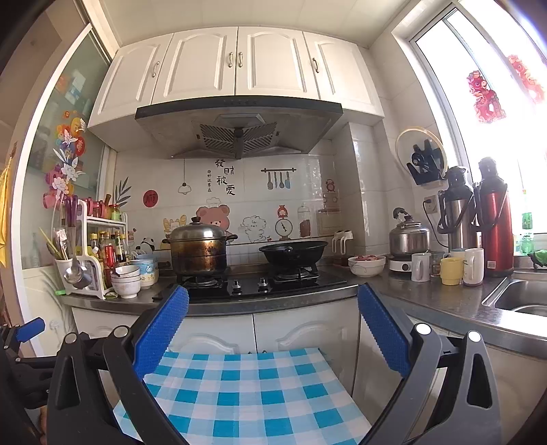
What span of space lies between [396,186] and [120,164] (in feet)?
5.55

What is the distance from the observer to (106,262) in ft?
2.27

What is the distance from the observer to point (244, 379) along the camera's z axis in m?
0.49

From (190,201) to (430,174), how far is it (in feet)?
4.22

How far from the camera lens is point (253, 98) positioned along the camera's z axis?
2.373 feet

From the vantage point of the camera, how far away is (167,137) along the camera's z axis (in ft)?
2.90

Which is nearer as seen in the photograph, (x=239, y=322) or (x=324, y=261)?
(x=239, y=322)

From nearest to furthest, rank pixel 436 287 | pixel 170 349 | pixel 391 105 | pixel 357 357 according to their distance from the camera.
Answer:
pixel 436 287
pixel 170 349
pixel 357 357
pixel 391 105

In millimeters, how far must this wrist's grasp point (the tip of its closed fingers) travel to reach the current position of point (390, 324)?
73

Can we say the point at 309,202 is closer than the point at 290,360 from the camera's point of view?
No

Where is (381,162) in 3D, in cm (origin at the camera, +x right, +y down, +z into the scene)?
(61.8, -37.4, 108.2)

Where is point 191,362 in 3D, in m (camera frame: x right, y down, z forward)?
(-0.278, 0.452, 0.556)

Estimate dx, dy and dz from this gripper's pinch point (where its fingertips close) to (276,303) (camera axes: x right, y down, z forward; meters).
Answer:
(0.003, 0.214, 0.527)

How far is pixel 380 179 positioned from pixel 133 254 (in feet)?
4.71

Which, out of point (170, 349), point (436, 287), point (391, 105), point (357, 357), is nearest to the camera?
point (436, 287)

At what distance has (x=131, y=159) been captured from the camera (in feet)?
3.56

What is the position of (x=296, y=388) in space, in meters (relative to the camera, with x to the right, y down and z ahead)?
(0.056, 0.435, 0.441)

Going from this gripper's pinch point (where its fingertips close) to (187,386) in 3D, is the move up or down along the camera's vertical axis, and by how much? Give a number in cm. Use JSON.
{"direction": "down", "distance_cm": 41.1}

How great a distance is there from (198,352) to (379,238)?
3.374 ft

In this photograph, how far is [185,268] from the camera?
0.79 meters

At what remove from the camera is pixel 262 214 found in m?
1.22

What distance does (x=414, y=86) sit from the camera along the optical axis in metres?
0.79

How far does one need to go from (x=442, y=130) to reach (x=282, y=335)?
1.20m

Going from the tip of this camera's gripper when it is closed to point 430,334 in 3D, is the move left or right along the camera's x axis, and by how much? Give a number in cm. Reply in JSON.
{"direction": "right", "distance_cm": 6.4}

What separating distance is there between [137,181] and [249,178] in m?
0.72

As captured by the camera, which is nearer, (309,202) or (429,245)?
(429,245)

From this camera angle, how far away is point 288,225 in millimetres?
1243
